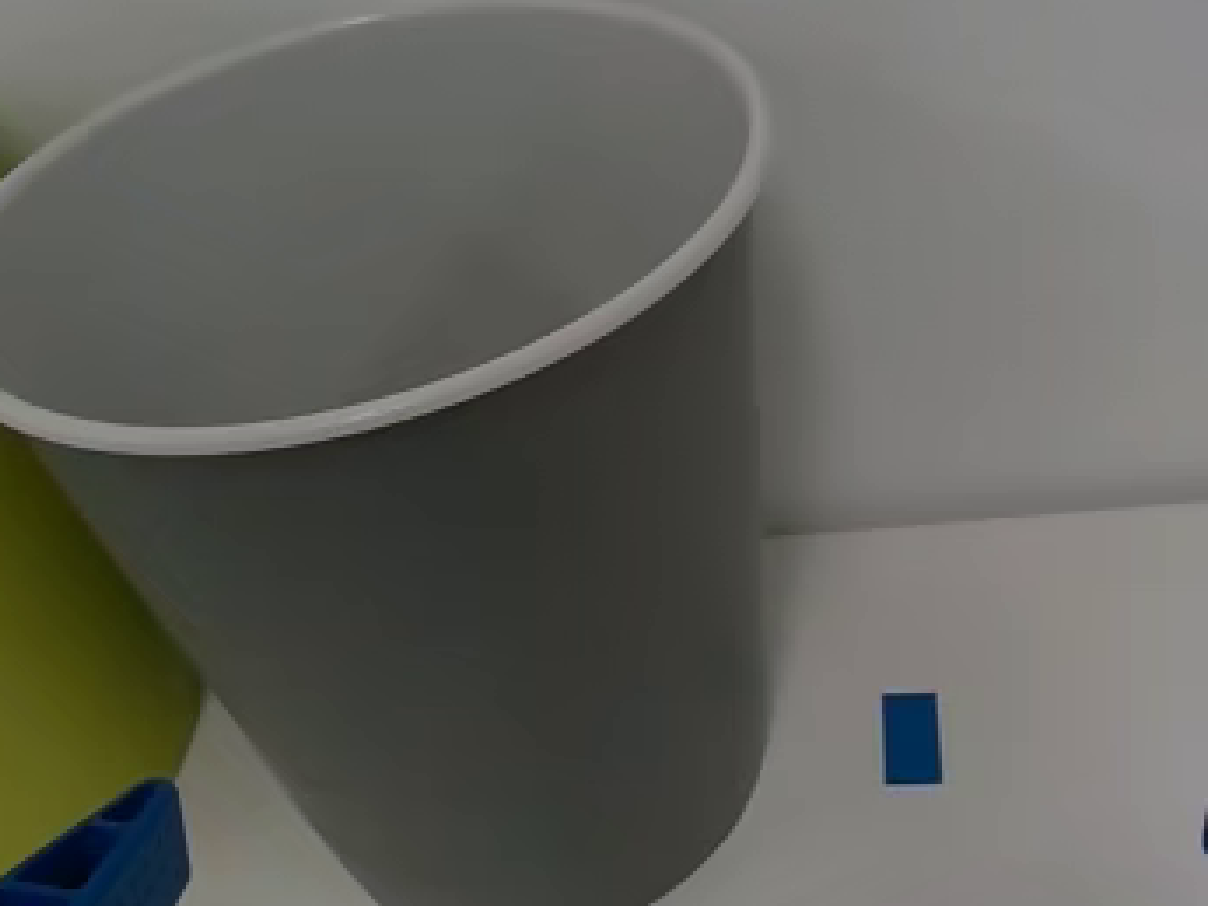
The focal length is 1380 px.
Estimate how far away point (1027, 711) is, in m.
0.468
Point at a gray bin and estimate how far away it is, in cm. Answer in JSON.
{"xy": [442, 425], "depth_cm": 27.0}
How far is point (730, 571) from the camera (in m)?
0.379
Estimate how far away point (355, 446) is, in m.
0.268
